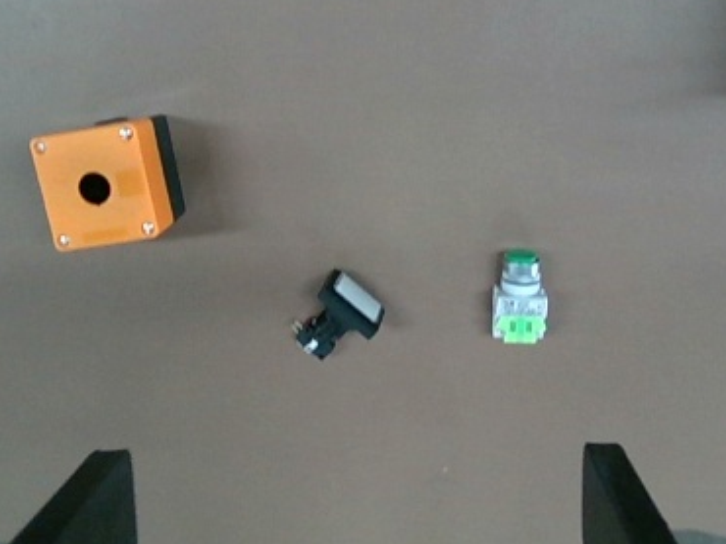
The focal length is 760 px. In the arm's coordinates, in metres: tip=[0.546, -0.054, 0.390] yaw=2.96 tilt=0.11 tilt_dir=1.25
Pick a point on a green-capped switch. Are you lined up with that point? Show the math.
Green-capped switch: pixel (518, 299)
Going straight down, the gripper lands at: (406, 151)
Gap right in the image ≈ 0.079 m
Gap up in the image ≈ -0.105 m
Image right, in the arm's axes = (cos(yaw), sin(yaw)) = (cos(2.96), sin(2.96)) = (-0.984, 0.181)
Image up, in the arm's axes = (-sin(yaw), cos(yaw)) = (-0.181, -0.984)
Move = gap right × image right + gap up × image up = 0.079 × (-0.984, 0.181) + (-0.105) × (-0.181, -0.984) = (-0.059, 0.118) m
New position = tip + move = (0.546, -0.054) + (-0.059, 0.118) = (0.487, 0.064) m
Length of the move = √((-0.059)² + 0.118²) = 0.132 m
Lined up (within 0.02 m)? 0.132 ≥ 0.02, so no
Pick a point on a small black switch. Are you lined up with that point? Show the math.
Small black switch: pixel (336, 315)
Going straight down, the gripper lands at: (406, 151)
Gap right in the image ≈ -0.052 m
Gap up in the image ≈ -0.111 m
Image right, in the arm's axes = (cos(yaw), sin(yaw)) = (cos(2.96), sin(2.96)) = (-0.984, 0.181)
Image up, in the arm's axes = (-sin(yaw), cos(yaw)) = (-0.181, -0.984)
Move = gap right × image right + gap up × image up = -0.052 × (-0.984, 0.181) + (-0.111) × (-0.181, -0.984) = (0.071, 0.100) m
New position = tip + move = (0.546, -0.054) + (0.071, 0.100) = (0.617, 0.046) m
Length of the move = √(0.071² + 0.100²) = 0.123 m
Lined up (within 0.02 m)? 0.123 ≥ 0.02, so no
